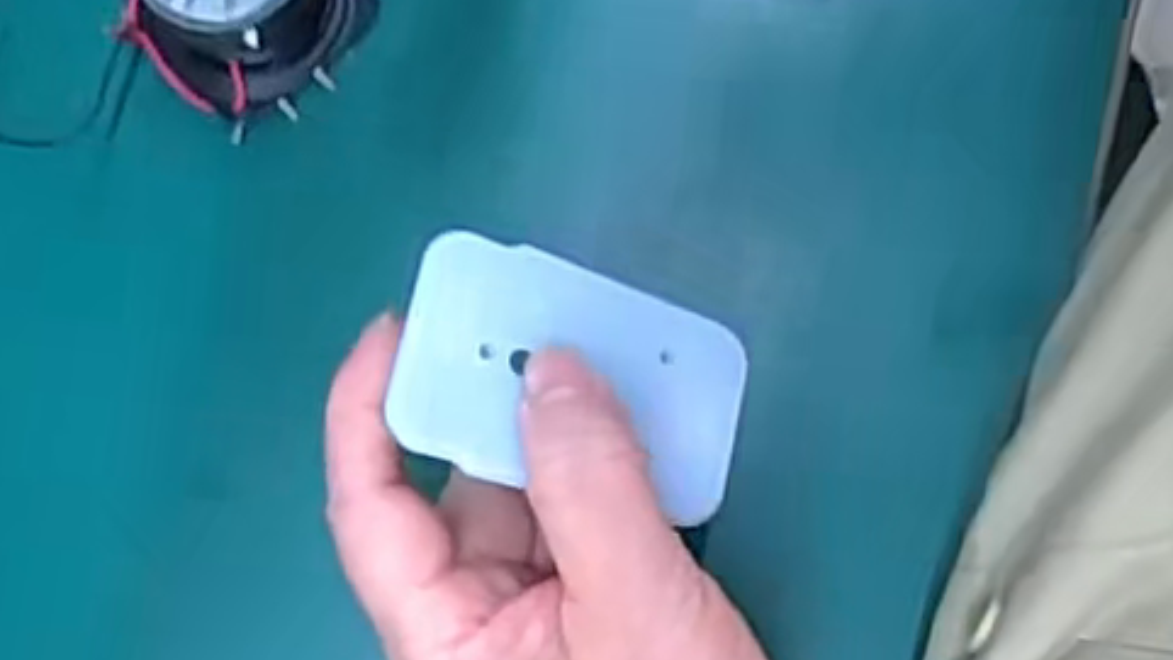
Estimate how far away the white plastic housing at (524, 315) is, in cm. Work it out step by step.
Edges: (399, 340), (740, 421)
Actual size ≈ 6.8 cm
Size in the image = sqrt((740 - 399)^2 + (421 - 340)^2) = 350 px
Focal length ≈ 1440 px
Distance from the camera = focal length * actual size / size in the image = 1440 * 6.8 / 350 = 28.0 cm
